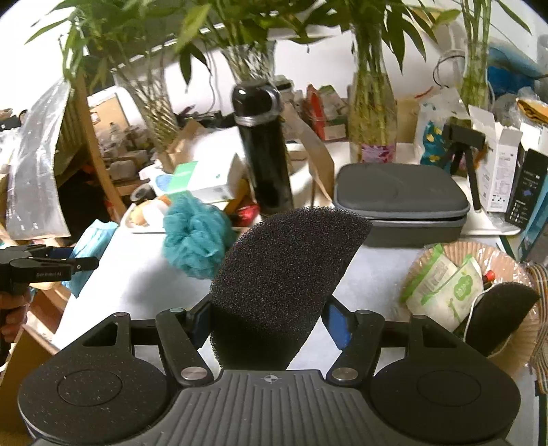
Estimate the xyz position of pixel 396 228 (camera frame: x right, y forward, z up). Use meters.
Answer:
(0.168, 0.316, 0.013)

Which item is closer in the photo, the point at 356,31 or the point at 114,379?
the point at 114,379

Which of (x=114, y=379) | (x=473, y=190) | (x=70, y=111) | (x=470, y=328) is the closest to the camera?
(x=114, y=379)

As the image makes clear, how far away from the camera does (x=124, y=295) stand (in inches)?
15.59

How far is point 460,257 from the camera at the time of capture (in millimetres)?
290

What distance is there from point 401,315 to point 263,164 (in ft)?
0.927

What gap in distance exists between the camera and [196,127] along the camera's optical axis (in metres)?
0.590

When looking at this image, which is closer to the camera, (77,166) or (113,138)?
(77,166)

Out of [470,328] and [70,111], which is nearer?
[470,328]

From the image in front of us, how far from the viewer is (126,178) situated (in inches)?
35.09

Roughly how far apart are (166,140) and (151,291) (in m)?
0.361

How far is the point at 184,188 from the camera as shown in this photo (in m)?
0.438

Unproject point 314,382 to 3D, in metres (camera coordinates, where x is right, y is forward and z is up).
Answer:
(0.010, 0.053, -0.033)

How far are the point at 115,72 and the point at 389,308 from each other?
683mm

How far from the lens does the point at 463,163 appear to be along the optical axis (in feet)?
1.340

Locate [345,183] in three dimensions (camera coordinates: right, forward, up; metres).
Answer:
(0.113, 0.376, 0.084)

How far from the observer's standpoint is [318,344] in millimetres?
290

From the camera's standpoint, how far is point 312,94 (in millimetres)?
697

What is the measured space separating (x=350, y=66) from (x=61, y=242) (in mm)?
1118

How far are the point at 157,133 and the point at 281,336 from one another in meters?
0.576

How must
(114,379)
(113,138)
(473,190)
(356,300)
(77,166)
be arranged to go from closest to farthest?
1. (114,379)
2. (356,300)
3. (473,190)
4. (77,166)
5. (113,138)

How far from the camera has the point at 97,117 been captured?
1.036m

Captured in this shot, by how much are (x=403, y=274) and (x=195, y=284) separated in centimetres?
31.3
